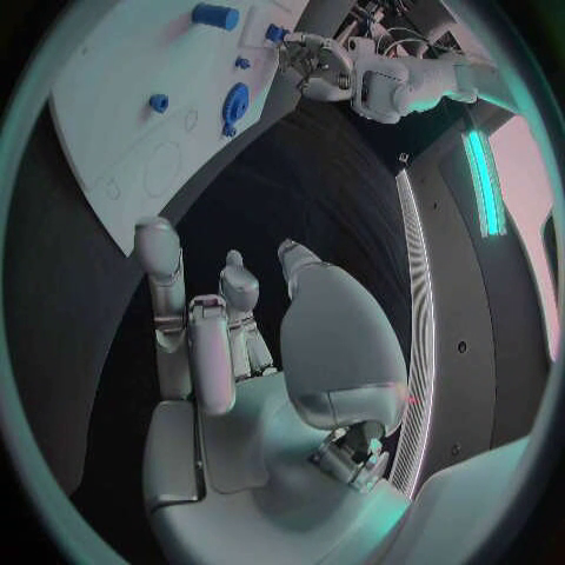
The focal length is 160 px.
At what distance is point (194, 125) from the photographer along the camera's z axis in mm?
157

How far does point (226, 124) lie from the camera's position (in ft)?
0.71

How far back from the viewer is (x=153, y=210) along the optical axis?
0.17 metres

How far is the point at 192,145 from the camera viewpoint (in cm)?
18.0

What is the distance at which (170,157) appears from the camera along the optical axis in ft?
0.50

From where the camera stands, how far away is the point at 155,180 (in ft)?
0.49

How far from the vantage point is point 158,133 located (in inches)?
4.40

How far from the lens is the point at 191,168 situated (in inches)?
8.39
